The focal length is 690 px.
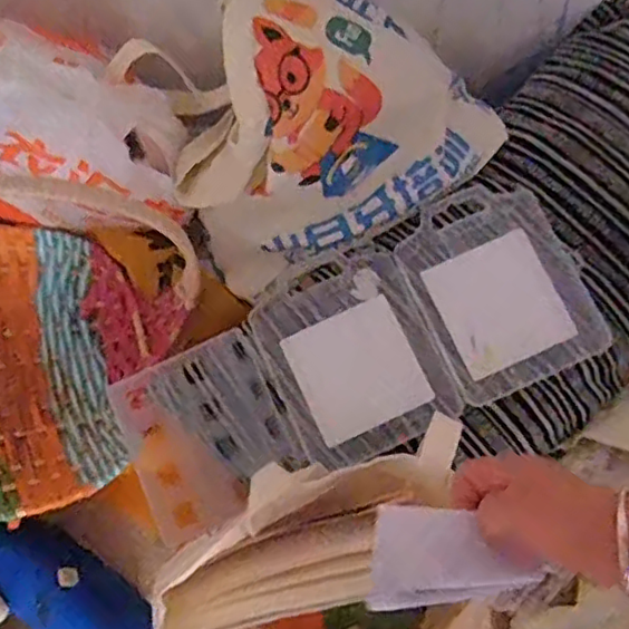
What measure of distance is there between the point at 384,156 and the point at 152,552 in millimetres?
487

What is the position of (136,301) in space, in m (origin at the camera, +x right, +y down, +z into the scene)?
(-0.194, -0.014, 0.741)

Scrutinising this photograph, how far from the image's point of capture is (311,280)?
714 mm

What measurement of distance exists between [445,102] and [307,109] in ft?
0.602

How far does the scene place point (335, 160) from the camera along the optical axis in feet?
2.052

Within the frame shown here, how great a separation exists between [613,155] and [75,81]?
1.693 feet

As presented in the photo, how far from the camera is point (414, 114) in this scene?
25.78 inches

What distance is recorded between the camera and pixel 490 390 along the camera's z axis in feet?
2.151

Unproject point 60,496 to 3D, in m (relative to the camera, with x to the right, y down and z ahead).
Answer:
(-0.239, 0.171, 0.639)

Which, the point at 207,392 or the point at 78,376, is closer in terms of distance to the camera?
the point at 207,392

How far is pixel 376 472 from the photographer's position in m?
0.541

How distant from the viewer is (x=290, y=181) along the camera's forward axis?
25.99 inches

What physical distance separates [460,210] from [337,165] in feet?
0.474

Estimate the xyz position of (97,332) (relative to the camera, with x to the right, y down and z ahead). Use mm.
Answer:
(-248, 21, 777)

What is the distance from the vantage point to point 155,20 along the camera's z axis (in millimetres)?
749

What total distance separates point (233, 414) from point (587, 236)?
388mm

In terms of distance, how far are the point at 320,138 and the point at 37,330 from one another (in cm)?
39.8

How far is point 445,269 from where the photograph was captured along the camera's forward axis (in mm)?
686

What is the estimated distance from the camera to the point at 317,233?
2.247 feet

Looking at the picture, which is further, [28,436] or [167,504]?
[28,436]

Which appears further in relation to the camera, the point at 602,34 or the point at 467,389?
the point at 602,34
